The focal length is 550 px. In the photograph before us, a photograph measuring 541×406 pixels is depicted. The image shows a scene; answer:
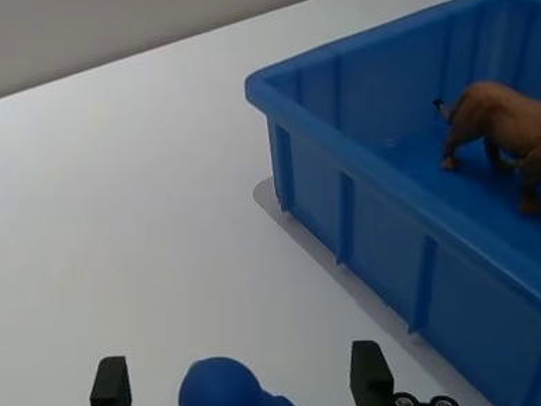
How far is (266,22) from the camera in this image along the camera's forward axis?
493 millimetres

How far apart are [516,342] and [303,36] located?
344mm

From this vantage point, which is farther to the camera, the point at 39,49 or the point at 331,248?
the point at 39,49

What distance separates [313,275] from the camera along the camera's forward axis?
0.823ft

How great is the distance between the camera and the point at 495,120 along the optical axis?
0.26 metres

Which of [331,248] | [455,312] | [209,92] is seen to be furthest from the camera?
[209,92]

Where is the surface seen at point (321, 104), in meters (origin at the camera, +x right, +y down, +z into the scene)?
(0.025, -0.049, 0.276)

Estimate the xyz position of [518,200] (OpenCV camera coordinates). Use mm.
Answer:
(121, -1, 282)

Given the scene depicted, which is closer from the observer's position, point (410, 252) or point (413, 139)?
point (410, 252)

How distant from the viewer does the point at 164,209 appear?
29.3cm

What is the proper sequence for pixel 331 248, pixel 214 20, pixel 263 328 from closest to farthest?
1. pixel 263 328
2. pixel 331 248
3. pixel 214 20

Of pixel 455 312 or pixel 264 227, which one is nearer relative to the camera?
pixel 455 312

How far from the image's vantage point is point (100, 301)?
24.2 centimetres

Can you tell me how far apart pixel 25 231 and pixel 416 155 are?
0.22 meters

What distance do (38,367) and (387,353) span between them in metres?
0.14

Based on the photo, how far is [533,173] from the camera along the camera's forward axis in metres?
0.25

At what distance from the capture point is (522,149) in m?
0.25

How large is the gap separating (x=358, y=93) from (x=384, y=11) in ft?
0.79

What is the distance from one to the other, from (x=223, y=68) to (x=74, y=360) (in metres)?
0.27

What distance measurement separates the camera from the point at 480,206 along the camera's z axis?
280 millimetres

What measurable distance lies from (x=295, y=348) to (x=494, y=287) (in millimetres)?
82

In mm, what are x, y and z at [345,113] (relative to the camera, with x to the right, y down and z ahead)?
(38, -47, 288)

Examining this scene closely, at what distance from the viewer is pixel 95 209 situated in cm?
29.5
